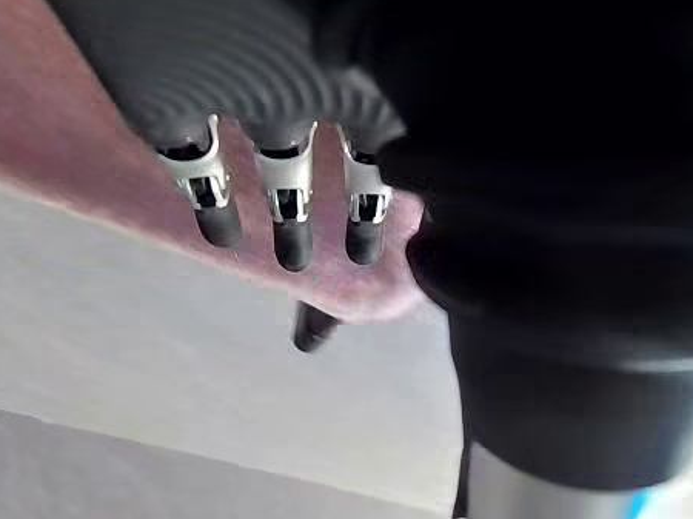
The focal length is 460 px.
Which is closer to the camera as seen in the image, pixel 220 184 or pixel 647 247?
pixel 647 247

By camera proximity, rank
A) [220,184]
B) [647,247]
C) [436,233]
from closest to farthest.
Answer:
[647,247] → [436,233] → [220,184]

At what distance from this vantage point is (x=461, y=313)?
81 millimetres

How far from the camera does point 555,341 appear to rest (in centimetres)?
7.2

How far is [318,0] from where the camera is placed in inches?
3.21

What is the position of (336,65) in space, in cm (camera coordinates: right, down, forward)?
(-0.2, -3.7, 9.6)

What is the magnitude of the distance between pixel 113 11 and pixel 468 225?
7.3 centimetres

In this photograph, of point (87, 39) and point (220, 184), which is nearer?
point (87, 39)

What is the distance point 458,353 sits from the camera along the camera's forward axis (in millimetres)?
90

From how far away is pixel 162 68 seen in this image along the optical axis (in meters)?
0.090

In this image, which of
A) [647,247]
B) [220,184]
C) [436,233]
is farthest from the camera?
[220,184]

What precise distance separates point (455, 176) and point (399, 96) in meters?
0.020

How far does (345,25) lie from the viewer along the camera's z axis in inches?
3.21

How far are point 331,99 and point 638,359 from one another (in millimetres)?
79

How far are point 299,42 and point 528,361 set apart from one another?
0.071 meters

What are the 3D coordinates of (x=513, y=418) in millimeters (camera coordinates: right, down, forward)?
(32, 30, 85)

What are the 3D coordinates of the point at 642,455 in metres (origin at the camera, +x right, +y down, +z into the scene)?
(0.051, 0.034, 0.076)

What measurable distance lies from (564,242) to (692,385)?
30 mm

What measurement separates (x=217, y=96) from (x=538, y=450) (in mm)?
94

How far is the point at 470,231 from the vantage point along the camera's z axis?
8.7 centimetres

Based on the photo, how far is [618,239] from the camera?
0.243ft

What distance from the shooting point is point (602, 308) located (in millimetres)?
70
